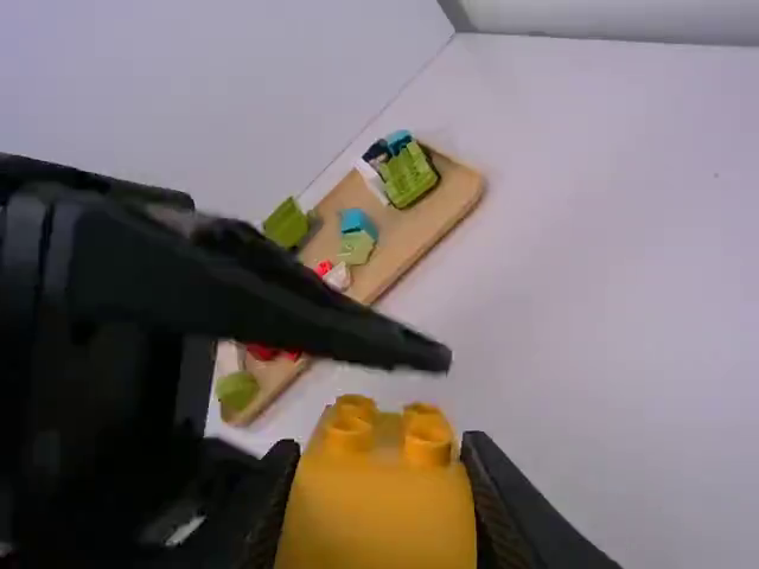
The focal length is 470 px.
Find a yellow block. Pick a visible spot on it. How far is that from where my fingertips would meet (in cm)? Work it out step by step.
Where the fingertips would meet: pixel (384, 460), depth ≈ 9.5 cm
Yellow block: pixel (381, 500), depth ≈ 7.7 cm
Forward = object depth − fingertip depth = 7.7 − 9.5 = -1.8 cm
Right of the fingertips ≈ -0.1 cm
Down from the fingertips ≈ 0.0 cm
Distance = √(forward² + right² + down²) = √((-1.8)² + (-0.1)² + 0.0²) = 1.8 cm
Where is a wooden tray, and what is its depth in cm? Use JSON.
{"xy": [409, 231], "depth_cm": 49.8}
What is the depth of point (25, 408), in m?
0.09
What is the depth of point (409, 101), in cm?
71.1
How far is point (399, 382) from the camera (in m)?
0.38
